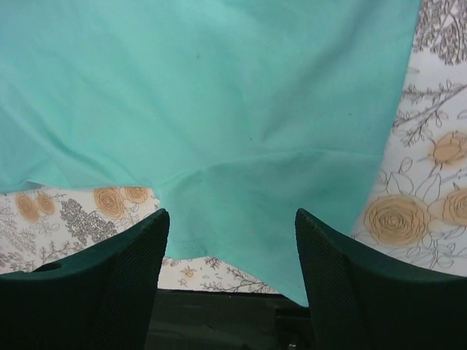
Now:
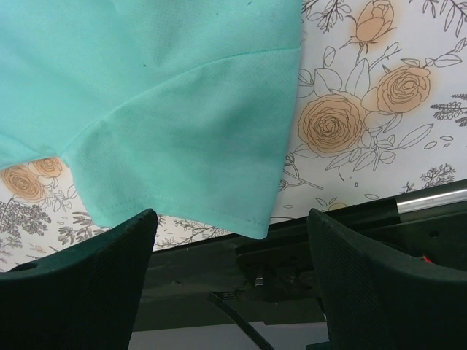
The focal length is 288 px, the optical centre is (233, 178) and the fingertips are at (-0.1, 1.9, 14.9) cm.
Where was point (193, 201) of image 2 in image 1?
[251, 255]
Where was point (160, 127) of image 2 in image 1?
[245, 187]
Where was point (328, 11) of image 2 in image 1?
[412, 131]
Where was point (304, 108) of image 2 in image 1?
[374, 201]
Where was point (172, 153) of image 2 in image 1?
[247, 210]
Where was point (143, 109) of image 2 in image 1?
[236, 170]
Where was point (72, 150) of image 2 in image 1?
[166, 187]
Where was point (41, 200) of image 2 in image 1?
[117, 218]
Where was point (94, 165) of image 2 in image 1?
[179, 204]
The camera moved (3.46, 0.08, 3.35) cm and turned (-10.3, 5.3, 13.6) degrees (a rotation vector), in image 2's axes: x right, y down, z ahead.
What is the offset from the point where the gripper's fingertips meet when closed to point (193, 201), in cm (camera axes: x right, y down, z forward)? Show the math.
Match in image 1: (251, 255)
Lens distortion: small
Corrected for the turn = (251, 255) rotated by (10.3, -5.3, -13.6) degrees = (235, 199)
Shift in x = 235 - 193 = 42 px
Pixels from centre = 235 - 233 = 2 px
Depth = (focal length * move right - pixels from centre * move ahead) / shift = (288 * 3.46 - 2 * 3.35) / 42 = (996.48 - 6.7) / 42 = 989.78 / 42 = 23.6 cm
Right of the camera = (x - centre x) * depth / focal length = (193 - 233) * 23.6 / 288 = -3.3 cm
Down from the camera = (y - centre y) * depth / focal length = (201 - 178) * 23.6 / 288 = 1.9 cm
From the fingertips = (right, down, depth) - fingertips = (-3.3, 1.9, 23.6) - (-0.1, 1.9, 14.9) = (-3.2, 0.0, 8.7) cm
Would closing now pinch that exact spot? no
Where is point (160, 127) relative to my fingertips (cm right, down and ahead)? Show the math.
Match in image 1: (245, 187)
Lens distortion: small
Corrected for the turn = (245, 187) rotated by (10.3, -5.3, -13.6) degrees = (214, 135)
Shift in x = 214 - 160 = 54 px
Pixels from centre = 214 - 233 = -19 px
Depth = (focal length * move right - pixels from centre * move ahead) / shift = (288 * 3.46 - (-19) * 3.35) / 54 = (996.48 - (-63.65)) / 54 = 1060.13 / 54 = 19.6 cm
Right of the camera = (x - centre x) * depth / focal length = (160 - 233) * 19.6 / 288 = -5.0 cm
Down from the camera = (y - centre y) * depth / focal length = (127 - 178) * 19.6 / 288 = -3.5 cm
From the fingertips = (right, down, depth) - fingertips = (-5.0, -3.5, 19.6) - (-0.1, 1.9, 14.9) = (-4.9, -5.4, 4.7) cm
Would closing now pinch that exact spot? no
